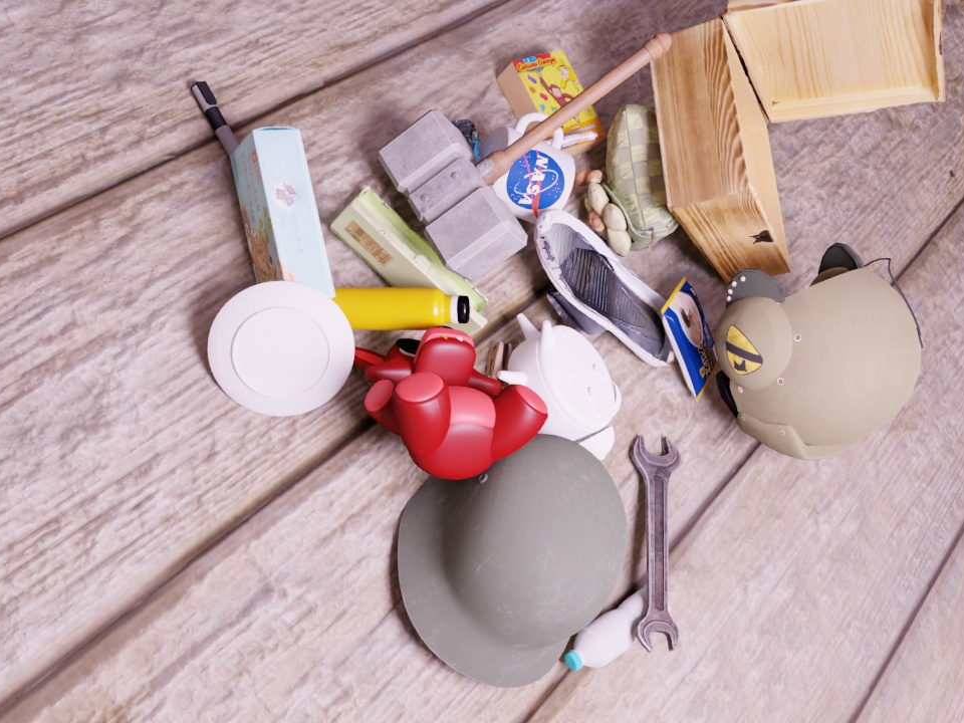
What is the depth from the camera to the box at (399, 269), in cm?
98.5
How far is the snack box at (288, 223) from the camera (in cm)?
90.3
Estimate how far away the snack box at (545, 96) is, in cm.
117.1
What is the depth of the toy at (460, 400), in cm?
90.1
